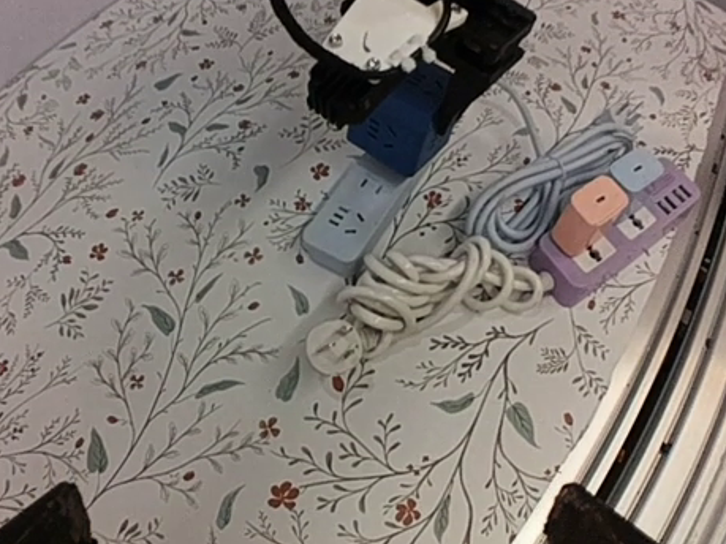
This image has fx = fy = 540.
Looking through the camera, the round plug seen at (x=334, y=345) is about 318 millimeters away.
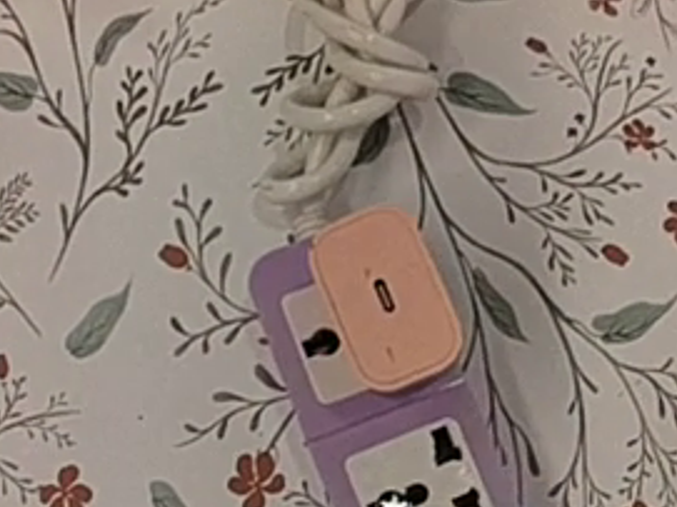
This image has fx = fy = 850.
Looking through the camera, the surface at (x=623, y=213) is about 281 millimeters away.
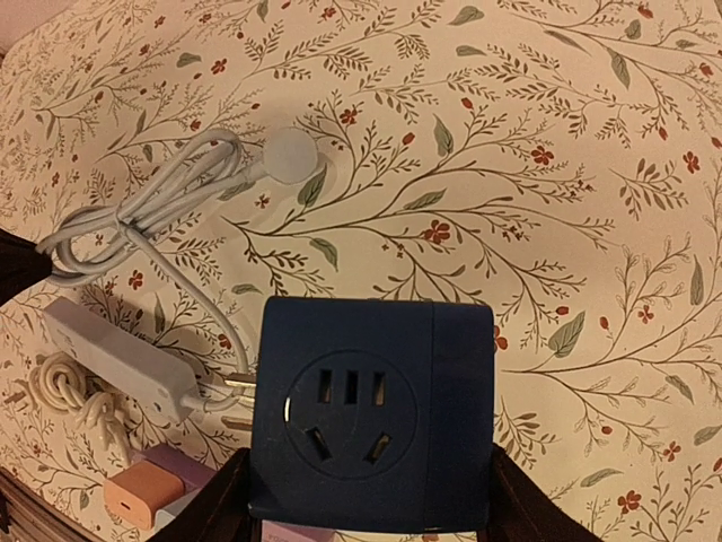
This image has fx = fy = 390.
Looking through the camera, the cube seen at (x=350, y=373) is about 89 millimeters away.
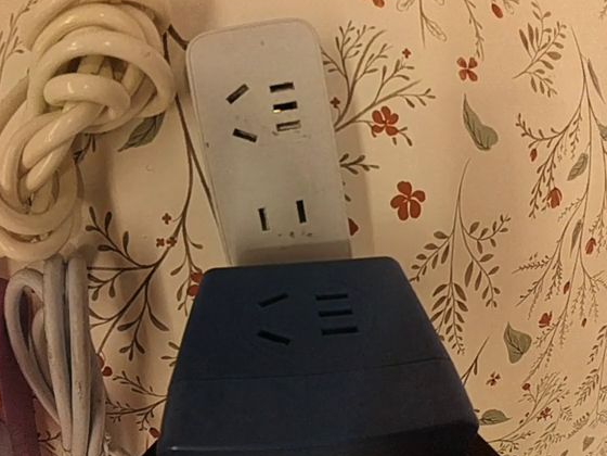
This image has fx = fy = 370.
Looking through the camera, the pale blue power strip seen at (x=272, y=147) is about 116 millimeters away.
